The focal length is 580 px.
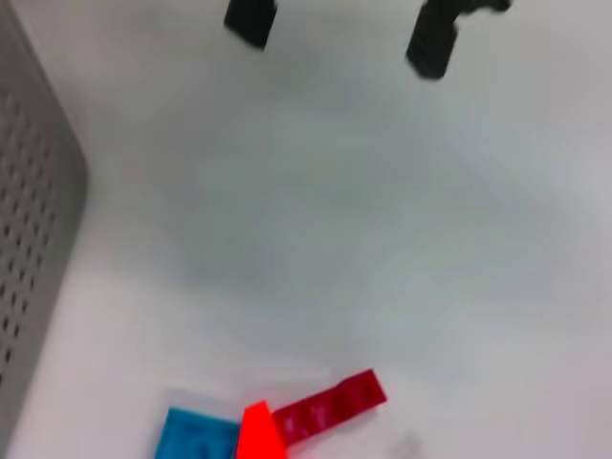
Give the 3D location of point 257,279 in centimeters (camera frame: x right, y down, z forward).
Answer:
(-2.1, 2.3, 28.7)

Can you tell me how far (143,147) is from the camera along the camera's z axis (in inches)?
12.59

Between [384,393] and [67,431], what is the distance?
0.140m

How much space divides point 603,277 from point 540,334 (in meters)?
0.046

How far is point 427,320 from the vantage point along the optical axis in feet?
0.917

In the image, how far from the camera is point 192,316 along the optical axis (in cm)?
27.8

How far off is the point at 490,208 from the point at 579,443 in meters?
0.118

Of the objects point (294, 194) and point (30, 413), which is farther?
point (294, 194)

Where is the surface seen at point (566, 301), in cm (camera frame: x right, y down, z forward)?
(12.9, 3.3, 28.5)

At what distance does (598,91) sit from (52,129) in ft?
0.975

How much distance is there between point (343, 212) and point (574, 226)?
11.9 centimetres

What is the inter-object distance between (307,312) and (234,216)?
0.064 metres

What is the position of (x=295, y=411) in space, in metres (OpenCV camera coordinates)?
(-0.002, 0.077, 0.252)

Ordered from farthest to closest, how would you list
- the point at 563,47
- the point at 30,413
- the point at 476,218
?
the point at 563,47 > the point at 476,218 > the point at 30,413

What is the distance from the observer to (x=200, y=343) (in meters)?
0.272

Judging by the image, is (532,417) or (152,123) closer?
(532,417)

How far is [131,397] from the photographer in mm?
261

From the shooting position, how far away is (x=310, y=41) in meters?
0.359

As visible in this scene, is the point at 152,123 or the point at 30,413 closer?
the point at 30,413

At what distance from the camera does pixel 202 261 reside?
0.290 m

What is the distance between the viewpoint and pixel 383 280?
28.8 centimetres

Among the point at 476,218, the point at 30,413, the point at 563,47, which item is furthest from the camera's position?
the point at 563,47

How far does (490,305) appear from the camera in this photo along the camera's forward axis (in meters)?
0.284
